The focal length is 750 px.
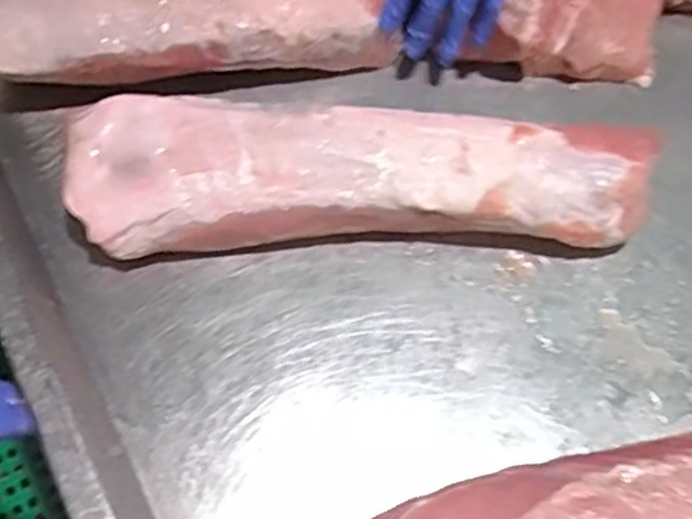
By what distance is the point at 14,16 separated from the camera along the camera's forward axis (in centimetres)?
66.8

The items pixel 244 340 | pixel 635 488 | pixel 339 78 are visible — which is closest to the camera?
pixel 635 488

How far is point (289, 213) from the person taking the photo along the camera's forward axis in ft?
2.08

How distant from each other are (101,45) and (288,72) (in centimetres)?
18.0

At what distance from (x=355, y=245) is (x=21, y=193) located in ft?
1.02

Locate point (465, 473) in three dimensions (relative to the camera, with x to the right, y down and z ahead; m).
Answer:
(0.094, 0.169, 0.593)

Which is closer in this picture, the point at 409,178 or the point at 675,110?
the point at 409,178

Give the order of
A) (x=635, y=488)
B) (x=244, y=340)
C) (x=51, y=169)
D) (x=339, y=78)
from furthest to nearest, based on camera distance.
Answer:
1. (x=339, y=78)
2. (x=51, y=169)
3. (x=244, y=340)
4. (x=635, y=488)

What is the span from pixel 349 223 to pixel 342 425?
17.3 centimetres

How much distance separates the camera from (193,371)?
24.11 inches

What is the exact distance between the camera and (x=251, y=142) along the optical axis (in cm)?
64.6

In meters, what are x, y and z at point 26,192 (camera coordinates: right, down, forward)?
(-0.293, -0.062, 0.690)

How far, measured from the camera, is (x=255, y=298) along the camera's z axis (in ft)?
2.14

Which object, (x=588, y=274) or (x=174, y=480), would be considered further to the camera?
(x=588, y=274)

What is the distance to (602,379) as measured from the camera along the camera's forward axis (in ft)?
2.08

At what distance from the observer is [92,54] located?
683 mm

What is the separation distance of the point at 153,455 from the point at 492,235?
353 mm

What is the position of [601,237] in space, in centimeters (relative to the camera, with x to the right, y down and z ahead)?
(22.3, -1.9, 65.7)

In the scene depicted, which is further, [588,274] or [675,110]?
[675,110]

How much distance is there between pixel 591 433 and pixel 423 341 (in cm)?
15.3

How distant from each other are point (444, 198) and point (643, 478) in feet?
0.87

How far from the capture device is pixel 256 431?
1.946 feet

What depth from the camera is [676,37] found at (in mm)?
847
